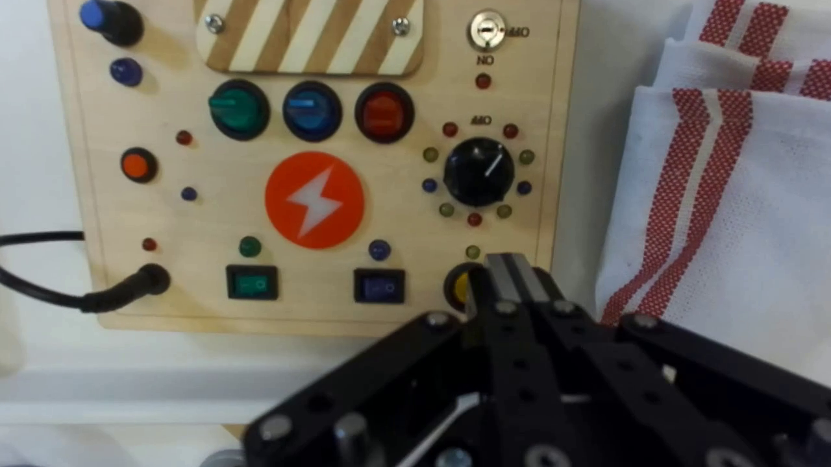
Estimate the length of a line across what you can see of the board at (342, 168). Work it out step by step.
Physical size ≈ 19.2 cm
Opposite edges: (74, 168), (561, 168)
Apparent size = 561 − 74 = 487 px
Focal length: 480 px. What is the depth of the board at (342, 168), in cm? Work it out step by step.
Depth = focal length × physical size ÷ apparent size = 480 × 19.2 ÷ 487 = 18.9 cm
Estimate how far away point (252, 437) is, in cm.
8.3
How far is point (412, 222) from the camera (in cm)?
19.2
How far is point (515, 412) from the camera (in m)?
0.08
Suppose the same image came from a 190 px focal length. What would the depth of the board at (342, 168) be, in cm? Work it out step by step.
Depth = focal length × physical size ÷ apparent size = 190 × 19.2 ÷ 487 = 7.5 cm
